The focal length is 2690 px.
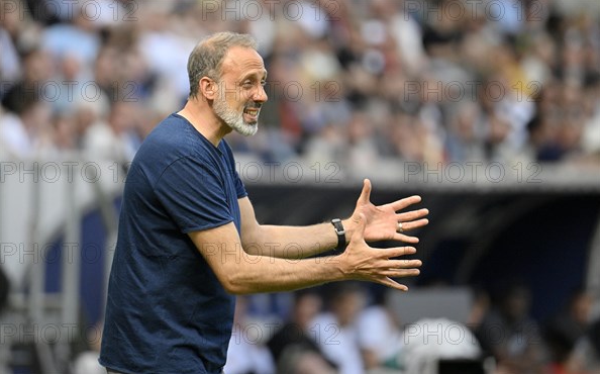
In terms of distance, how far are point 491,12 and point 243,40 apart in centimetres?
2691

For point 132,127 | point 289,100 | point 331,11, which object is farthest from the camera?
point 331,11

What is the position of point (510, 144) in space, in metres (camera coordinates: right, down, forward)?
(2.43, -0.49, 31.06)

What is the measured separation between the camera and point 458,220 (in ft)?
93.2

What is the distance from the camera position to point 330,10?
105 ft

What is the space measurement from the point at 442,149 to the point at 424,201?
3809 millimetres

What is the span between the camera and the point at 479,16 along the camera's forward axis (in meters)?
36.9

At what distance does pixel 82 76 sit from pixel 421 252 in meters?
5.71

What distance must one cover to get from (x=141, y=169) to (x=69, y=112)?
11748 mm

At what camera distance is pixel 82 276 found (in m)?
19.9

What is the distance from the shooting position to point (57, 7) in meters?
25.4

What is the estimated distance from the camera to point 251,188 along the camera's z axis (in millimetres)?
22000

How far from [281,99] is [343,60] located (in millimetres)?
3977

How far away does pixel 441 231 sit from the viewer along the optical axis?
28.3 meters

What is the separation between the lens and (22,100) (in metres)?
22.0

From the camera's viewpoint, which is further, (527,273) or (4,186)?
(527,273)

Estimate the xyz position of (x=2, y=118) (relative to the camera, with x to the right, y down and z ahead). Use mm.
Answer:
(-2370, -543, 21470)

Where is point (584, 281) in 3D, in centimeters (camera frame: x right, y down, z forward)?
(306, 102, 2901)

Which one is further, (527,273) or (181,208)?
(527,273)

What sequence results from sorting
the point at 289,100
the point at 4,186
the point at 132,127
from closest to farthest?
the point at 4,186 < the point at 132,127 < the point at 289,100

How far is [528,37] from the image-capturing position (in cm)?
3787

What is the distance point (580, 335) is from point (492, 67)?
9.34 m

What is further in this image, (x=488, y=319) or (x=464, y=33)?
(x=464, y=33)
